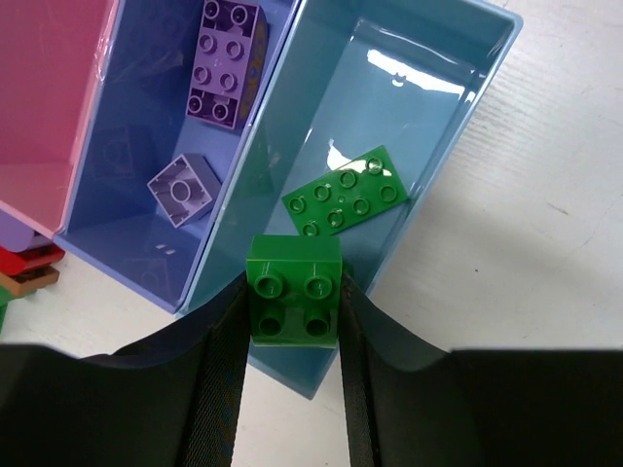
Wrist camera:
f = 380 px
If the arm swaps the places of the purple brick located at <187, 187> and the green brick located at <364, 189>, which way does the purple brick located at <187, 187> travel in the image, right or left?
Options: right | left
right
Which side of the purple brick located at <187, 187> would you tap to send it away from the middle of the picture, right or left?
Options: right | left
right
